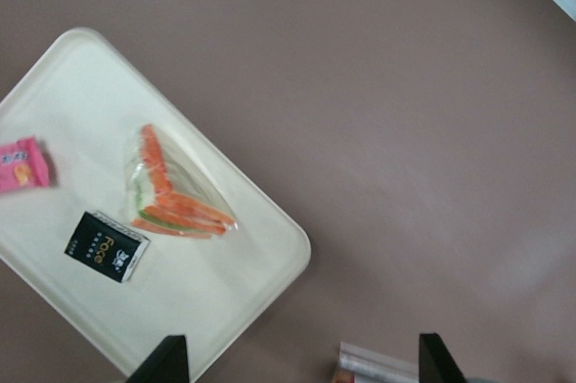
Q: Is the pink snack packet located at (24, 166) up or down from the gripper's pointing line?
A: Up.
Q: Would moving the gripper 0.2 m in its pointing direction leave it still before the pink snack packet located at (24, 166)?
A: Yes.
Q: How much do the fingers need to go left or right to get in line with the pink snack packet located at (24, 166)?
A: Left by 32.4 cm.
